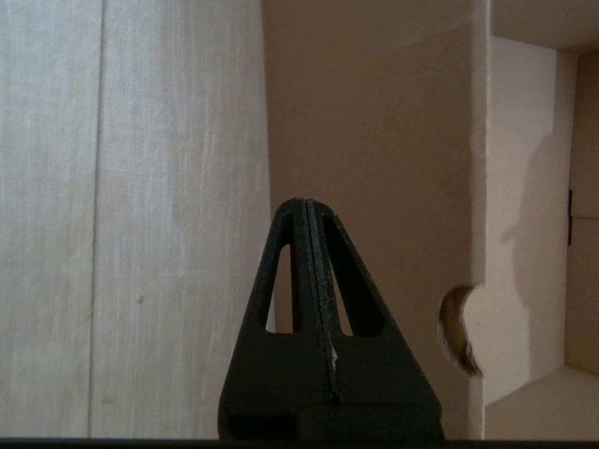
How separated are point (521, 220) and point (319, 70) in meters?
0.259

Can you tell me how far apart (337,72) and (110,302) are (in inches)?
5.51

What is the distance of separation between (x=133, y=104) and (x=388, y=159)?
11.5 centimetres

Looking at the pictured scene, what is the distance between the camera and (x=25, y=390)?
15.9 centimetres

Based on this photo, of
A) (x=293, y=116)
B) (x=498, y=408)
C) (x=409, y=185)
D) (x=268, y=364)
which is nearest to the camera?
(x=268, y=364)

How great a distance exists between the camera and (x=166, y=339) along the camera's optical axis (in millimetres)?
192

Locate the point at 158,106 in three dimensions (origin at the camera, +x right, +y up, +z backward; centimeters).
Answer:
(-6.6, 5.5, -18.4)

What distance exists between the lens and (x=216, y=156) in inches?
7.90

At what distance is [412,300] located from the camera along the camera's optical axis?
0.141 m

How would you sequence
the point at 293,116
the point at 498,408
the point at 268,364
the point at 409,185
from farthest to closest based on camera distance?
the point at 498,408 > the point at 293,116 > the point at 409,185 > the point at 268,364

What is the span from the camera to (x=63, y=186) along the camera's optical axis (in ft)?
0.534

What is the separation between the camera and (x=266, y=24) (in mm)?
206

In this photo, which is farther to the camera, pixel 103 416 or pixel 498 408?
pixel 498 408

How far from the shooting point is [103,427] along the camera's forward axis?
178 mm

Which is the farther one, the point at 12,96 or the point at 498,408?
the point at 498,408

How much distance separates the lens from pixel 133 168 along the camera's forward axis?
179mm

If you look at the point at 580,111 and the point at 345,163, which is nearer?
the point at 345,163

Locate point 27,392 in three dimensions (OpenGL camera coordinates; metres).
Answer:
(-0.115, -0.071, -0.159)

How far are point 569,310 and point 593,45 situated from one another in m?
0.228

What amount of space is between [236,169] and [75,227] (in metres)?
0.082

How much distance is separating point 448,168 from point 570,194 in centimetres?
32.4

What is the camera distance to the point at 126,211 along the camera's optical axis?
0.178m

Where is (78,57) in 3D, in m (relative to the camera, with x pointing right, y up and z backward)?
(-0.094, 0.071, -0.164)
